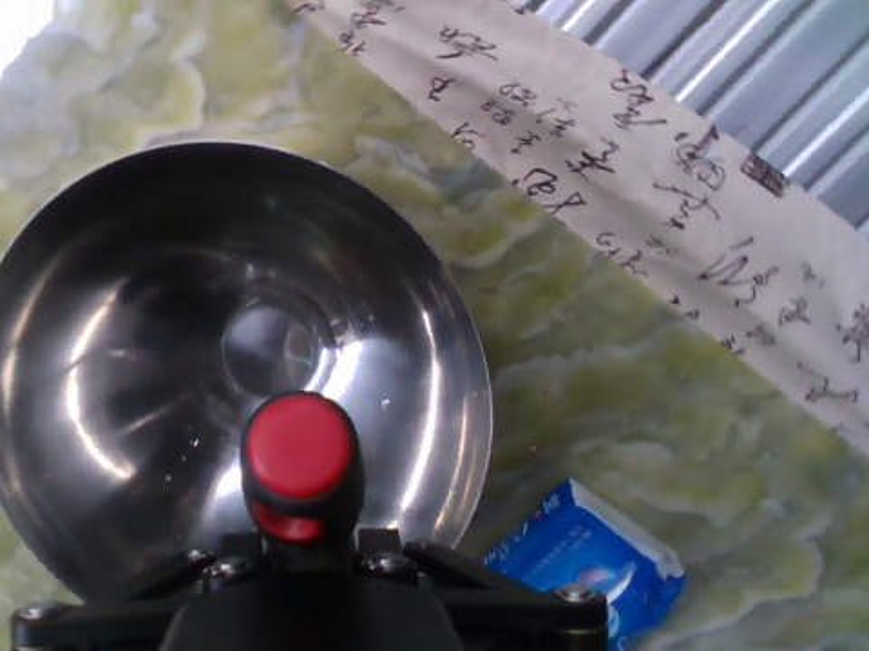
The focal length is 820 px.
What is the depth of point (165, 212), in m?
0.446
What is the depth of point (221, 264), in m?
0.504
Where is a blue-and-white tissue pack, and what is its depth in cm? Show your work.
Position in the image: (578, 545)
Endpoints: (528, 521), (666, 613)
Size in the image = sqrt((666 - 528)^2 + (613 - 521)^2) = 166 px
Real size: about 10.5 cm
Distance = focal length * real size / size in the image = 820 * 10.5 / 166 = 51.9 cm
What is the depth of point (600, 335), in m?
0.525
